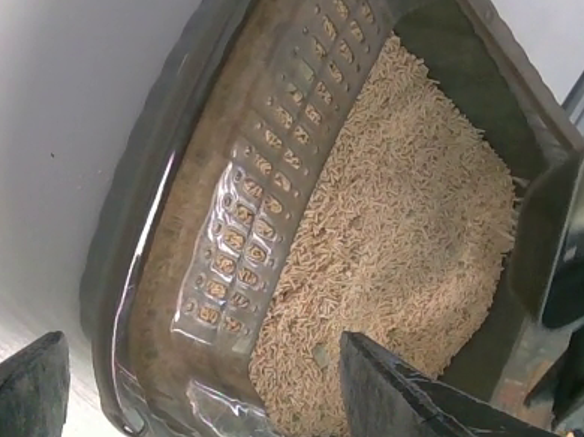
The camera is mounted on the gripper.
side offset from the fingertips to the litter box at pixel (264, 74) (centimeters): right: 2.2
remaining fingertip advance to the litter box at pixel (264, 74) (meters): 0.109
